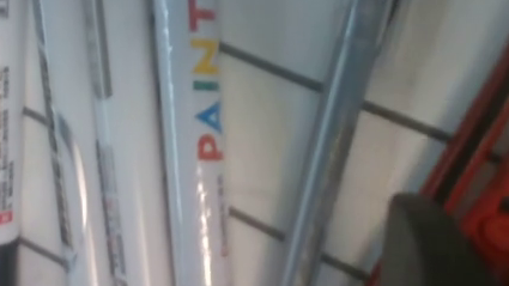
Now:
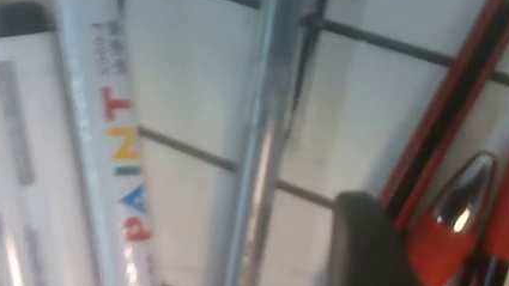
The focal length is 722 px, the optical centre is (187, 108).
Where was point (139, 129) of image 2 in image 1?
[220, 45]
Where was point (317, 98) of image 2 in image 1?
[417, 13]
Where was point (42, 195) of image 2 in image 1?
[117, 106]
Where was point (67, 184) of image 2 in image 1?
[143, 98]
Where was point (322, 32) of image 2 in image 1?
out of view
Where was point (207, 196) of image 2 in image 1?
[287, 117]
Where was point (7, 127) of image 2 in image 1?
[86, 35]
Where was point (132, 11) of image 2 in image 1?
out of view
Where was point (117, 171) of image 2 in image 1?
[196, 86]
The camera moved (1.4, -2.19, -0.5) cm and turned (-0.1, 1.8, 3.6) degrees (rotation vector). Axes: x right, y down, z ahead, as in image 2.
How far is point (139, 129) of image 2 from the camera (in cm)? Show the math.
Same point in image 1: (220, 45)
Lens distortion: small
With the camera's turn undone = (220, 45) rotated by (0.1, -1.8, -3.6) degrees = (193, 43)
Disparity in y = 43 − 129 = -86 px
Pixels from centre = 43 − 108 = -65 px
Depth = (focal length × move down − pixels from centre × move ahead) ÷ disparity = (722 × (-2.19) − (-65) × (-0.5)) ÷ (-86) = (-1581.18 − 32.5) ÷ (-86) = -1613.68 ÷ (-86) = 18.8 cm
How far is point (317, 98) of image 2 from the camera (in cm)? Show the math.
Same point in image 1: (417, 13)
Lens distortion: small
With the camera's turn undone = (417, 13) rotated by (0.1, -1.8, -3.6) degrees = (386, -1)
Disparity in y = -1 − 98 = -99 px
Pixels from centre = -1 − 108 = -109 px
Depth = (focal length × move down − pixels from centre × move ahead) ÷ disparity = (722 × (-2.19) − (-109) × (-0.5)) ÷ (-99) = (-1581.18 − 54.5) ÷ (-99) = -1635.68 ÷ (-99) = 16.5 cm
